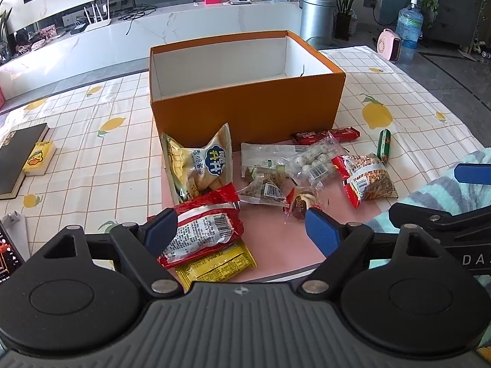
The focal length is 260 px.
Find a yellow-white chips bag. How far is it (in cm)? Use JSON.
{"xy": [202, 165], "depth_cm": 31.5}
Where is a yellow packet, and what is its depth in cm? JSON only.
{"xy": [215, 261], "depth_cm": 26.2}
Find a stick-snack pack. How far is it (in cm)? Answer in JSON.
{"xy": [367, 179], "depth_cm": 30.3}
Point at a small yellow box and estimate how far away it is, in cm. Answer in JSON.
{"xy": [39, 157], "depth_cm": 36.8}
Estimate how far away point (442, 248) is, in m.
0.07
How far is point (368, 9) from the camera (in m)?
2.03
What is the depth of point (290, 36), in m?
0.50
